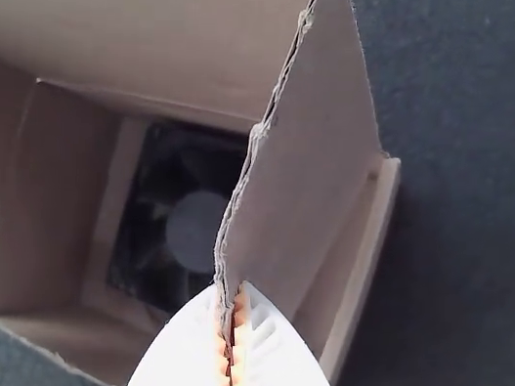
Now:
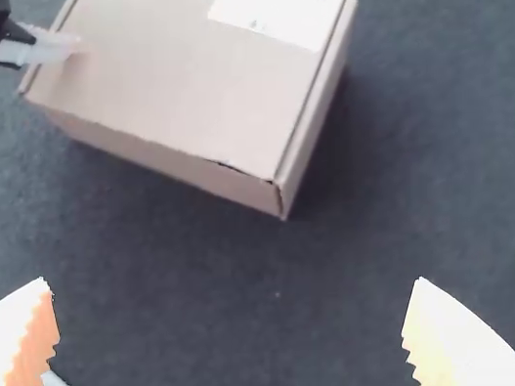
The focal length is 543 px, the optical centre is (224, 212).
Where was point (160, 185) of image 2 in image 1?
hidden
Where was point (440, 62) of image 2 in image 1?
out of view
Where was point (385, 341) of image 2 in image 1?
out of view
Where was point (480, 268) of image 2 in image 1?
out of view
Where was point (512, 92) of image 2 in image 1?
out of view
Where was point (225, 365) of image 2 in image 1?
out of view
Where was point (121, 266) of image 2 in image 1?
out of view
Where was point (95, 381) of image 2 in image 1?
out of view
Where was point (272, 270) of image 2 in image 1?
out of view
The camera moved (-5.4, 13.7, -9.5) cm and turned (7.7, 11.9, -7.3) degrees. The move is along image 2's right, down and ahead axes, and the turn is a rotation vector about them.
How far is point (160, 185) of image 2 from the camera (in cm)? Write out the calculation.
Match in image 1: hidden, so can't triangulate
Depth by eye ≈ 37.2 cm
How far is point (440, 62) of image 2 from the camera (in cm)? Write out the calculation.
Match in image 1: out of view, so can't triangulate
Depth by eye ≈ 36.6 cm
